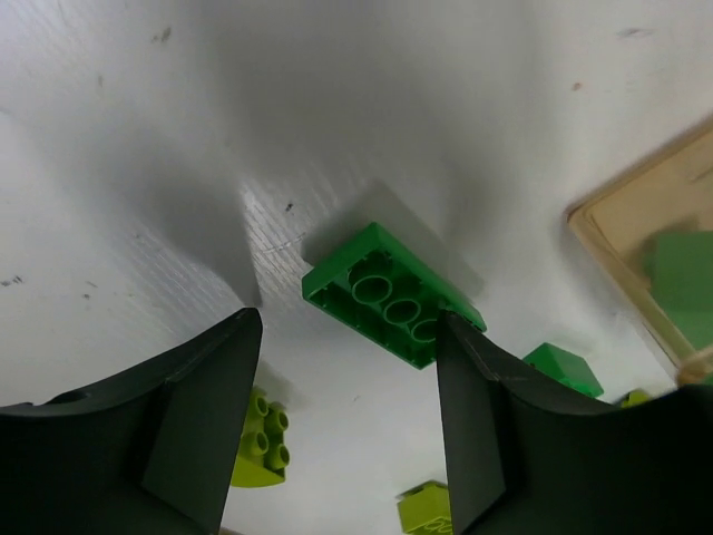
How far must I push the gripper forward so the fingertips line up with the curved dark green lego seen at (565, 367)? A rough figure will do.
7 millimeters
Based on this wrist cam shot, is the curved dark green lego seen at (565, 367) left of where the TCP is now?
no
